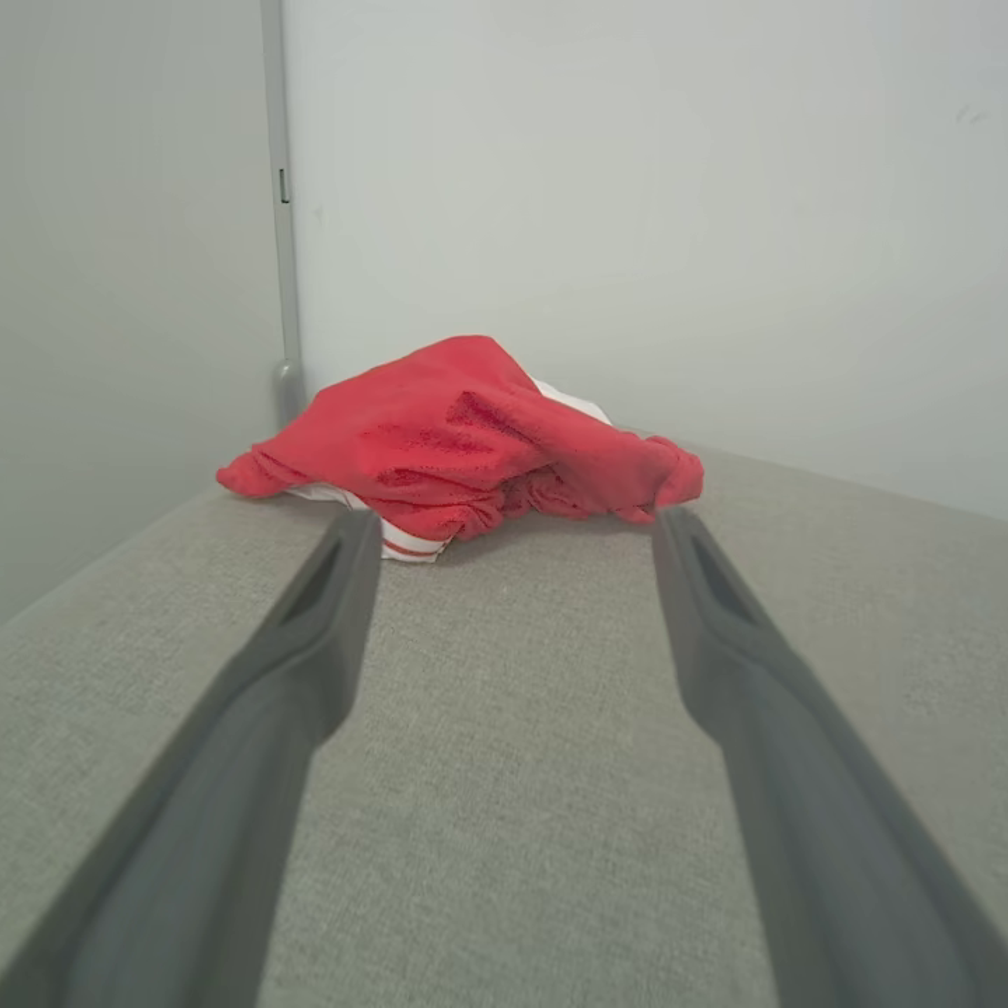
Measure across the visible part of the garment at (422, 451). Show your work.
True size ≈ 21.0 cm
Edges: (227, 487), (605, 419)
Apparent size = √((605 − 227)² + (487 − 419)²) = 384 px
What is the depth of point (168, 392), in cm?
66.8
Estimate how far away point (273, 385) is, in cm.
81.6
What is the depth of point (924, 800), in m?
0.24
